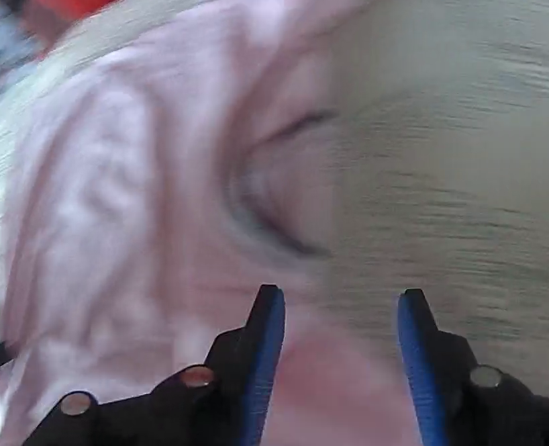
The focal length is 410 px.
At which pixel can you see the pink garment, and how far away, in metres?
(122, 209), 0.352 metres

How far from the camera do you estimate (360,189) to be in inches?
10.37

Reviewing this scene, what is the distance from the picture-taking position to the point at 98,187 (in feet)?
1.24

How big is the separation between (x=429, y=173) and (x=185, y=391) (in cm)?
21.2

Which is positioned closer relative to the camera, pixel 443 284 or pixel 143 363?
pixel 443 284

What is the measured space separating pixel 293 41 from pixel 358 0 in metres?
0.07

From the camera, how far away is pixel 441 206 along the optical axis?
0.770ft

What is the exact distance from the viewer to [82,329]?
1.084 feet

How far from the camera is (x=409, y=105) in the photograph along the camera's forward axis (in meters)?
0.27

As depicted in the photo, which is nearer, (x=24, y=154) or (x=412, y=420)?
(x=412, y=420)

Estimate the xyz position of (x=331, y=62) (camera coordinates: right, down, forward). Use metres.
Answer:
(0.043, -0.127, 0.308)

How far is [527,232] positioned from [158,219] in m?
0.27

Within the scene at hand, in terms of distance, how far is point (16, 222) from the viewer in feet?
1.50

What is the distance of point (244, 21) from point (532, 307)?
35.1cm

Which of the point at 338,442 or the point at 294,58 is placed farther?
the point at 294,58

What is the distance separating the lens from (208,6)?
0.41 metres

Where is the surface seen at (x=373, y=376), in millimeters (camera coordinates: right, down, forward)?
(54, 89, 222)

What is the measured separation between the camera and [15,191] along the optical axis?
0.48 m
